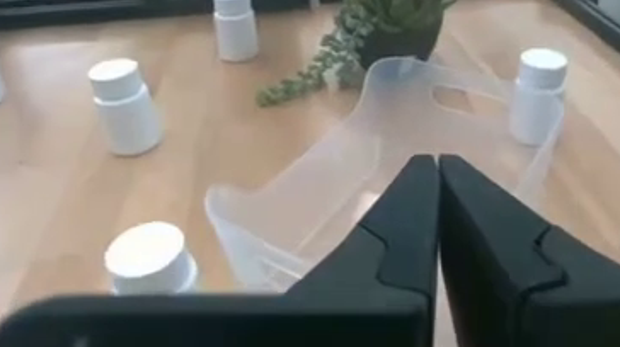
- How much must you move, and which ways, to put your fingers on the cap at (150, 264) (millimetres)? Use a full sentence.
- My fingers reach the cap at (150, 264) once I move 120 mm left, 108 mm down and 116 mm forward.
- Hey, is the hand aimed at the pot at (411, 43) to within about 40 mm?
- No
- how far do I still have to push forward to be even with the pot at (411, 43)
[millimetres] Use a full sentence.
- The gripper's remaining advance to be level with the pot at (411, 43) is 409 mm.
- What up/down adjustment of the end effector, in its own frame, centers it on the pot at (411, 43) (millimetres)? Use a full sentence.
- In the gripper's own frame, the vertical correction needed to align with the pot at (411, 43) is 82 mm down.
